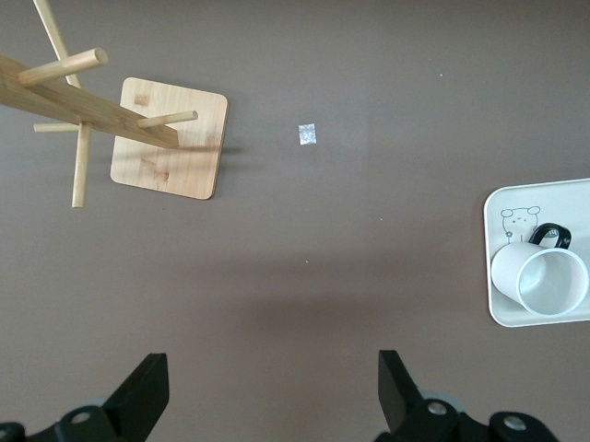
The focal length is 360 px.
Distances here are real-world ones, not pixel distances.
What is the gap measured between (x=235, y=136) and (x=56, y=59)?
0.29 metres

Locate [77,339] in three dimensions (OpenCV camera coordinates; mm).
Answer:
(-360, 188, 580)

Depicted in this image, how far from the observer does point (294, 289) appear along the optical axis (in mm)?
562

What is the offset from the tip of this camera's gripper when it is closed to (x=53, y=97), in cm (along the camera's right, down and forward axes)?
(-17.5, -15.9, 10.4)

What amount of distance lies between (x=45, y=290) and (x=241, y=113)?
425mm

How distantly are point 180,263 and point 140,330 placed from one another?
0.426ft

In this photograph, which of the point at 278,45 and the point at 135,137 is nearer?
the point at 135,137

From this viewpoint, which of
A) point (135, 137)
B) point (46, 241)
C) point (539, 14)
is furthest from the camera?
point (46, 241)

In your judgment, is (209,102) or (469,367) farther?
(469,367)

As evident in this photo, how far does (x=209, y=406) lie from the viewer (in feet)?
1.92

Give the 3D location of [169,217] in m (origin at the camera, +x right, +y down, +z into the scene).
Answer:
(-0.201, -0.011, 0.556)

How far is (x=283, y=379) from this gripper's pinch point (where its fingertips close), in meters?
0.46

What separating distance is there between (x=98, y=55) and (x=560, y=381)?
2.415ft

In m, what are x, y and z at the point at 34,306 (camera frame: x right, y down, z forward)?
(-0.429, 0.132, 0.576)

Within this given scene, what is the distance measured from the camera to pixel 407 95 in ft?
1.73

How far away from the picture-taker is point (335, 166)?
541 mm

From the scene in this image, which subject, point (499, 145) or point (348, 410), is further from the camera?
point (348, 410)

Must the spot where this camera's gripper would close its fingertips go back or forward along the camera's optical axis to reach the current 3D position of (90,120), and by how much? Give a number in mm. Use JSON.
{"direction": "forward", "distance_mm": 162}

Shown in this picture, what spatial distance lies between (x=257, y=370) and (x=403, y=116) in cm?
45.9

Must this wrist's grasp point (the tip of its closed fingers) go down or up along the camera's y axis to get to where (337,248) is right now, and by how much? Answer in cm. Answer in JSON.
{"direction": "up", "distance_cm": 2.6}

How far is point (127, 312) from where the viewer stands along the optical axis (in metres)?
0.57

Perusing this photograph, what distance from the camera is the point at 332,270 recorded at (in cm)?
55.7

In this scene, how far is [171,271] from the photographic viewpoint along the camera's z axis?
0.56 metres

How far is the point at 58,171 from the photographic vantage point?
1.815ft

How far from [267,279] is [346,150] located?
0.763 ft

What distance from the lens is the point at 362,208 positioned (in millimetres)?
547

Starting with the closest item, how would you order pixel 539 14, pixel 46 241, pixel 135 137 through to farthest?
pixel 135 137
pixel 539 14
pixel 46 241
